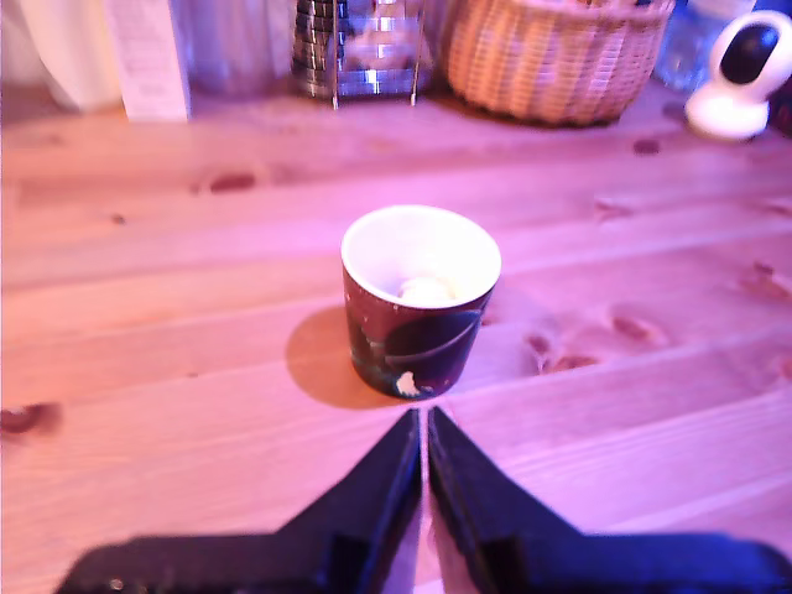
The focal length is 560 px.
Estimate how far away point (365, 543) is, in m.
0.075
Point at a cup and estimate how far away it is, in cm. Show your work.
Position in the image: (422, 266)
Opposite edges: (421, 206), (421, 397)
Size in pixels = 397 - 206 = 191 px
Actual size: about 10.7 cm
Distance = focal length * actual size / size in pixels = 560 * 10.7 / 191 = 31.4 cm
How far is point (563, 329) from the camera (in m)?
0.367
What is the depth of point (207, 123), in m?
0.530
